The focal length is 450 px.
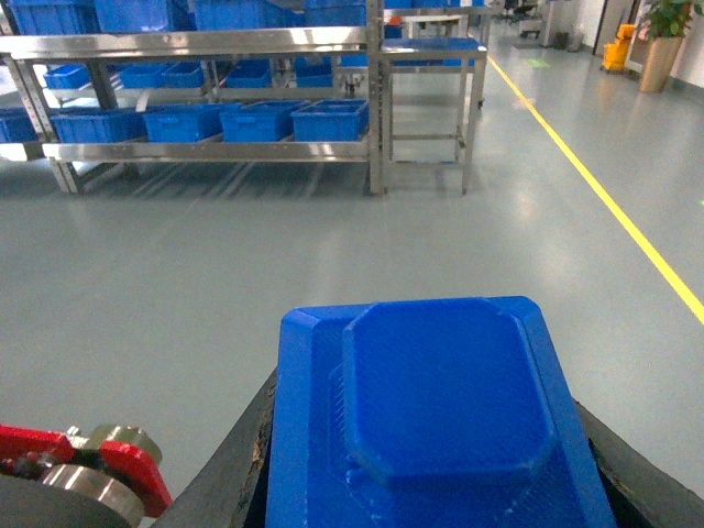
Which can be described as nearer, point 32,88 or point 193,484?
point 193,484

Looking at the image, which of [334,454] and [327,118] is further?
[327,118]

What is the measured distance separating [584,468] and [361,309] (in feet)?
0.133

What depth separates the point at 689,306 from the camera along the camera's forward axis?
1677mm

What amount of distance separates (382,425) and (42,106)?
310.0 centimetres

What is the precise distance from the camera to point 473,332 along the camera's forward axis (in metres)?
0.070

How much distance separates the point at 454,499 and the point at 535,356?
0.025m

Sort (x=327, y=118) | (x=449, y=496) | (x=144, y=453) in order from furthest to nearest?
(x=327, y=118) > (x=144, y=453) > (x=449, y=496)

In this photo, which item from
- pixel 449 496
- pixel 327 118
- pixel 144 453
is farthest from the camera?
pixel 327 118

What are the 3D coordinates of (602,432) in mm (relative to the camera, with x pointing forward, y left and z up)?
(75, -41, -27)

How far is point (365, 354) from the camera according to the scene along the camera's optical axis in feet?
0.219

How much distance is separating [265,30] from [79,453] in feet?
7.063

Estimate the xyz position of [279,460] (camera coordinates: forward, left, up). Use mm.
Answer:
(64, 12, -27)

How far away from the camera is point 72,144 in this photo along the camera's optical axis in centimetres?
245.7

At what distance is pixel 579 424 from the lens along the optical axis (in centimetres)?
7.0

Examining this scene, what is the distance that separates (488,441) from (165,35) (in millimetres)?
2547

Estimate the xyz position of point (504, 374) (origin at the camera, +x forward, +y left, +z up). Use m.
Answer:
(0.067, -0.022, -0.015)

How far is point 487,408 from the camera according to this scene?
64 mm

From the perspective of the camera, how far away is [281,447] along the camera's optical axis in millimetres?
66

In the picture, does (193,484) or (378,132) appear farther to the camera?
(378,132)

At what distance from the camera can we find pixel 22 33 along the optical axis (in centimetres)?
218.6

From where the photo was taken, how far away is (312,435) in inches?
2.56

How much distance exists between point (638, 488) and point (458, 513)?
27mm
